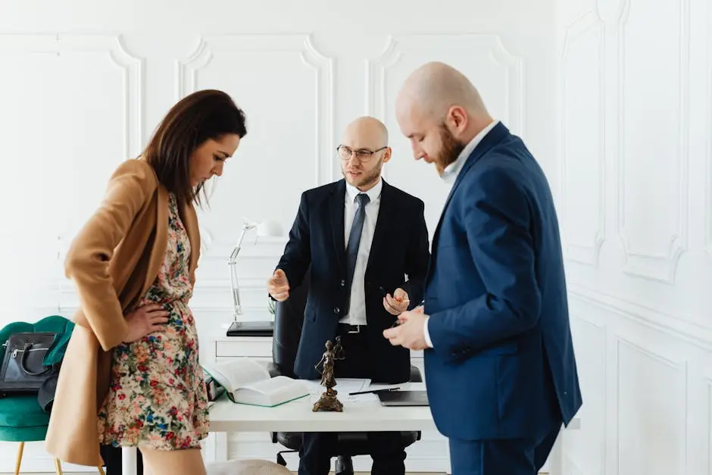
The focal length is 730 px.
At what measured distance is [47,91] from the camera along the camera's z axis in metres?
4.49

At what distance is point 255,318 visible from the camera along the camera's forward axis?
4.51 metres

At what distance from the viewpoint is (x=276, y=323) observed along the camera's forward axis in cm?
327

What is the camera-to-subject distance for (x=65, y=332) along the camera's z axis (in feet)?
12.6

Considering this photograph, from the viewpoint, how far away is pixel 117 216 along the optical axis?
1881 mm

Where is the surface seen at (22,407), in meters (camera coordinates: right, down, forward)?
(-1.65, 0.84, 3.61)

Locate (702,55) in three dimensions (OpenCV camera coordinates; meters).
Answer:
(1.14, -0.60, 2.39)

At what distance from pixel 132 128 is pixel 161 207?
8.83 feet

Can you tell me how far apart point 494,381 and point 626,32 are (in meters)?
1.98

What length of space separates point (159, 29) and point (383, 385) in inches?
112

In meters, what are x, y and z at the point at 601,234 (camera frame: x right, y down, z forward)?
(1.17, -0.01, 3.47)

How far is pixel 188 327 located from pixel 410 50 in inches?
112

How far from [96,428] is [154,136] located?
0.82 meters

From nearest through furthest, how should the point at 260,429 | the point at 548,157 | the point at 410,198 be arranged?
the point at 260,429 → the point at 410,198 → the point at 548,157

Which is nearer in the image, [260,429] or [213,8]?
[260,429]

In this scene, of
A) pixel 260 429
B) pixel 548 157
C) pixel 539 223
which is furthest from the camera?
pixel 548 157

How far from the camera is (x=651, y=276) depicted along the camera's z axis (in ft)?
9.30

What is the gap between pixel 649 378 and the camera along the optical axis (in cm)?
289

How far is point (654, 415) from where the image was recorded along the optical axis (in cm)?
285

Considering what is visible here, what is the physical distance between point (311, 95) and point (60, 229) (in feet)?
5.78

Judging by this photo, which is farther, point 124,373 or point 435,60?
point 435,60

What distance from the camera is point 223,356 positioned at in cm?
406

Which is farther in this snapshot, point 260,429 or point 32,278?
point 32,278
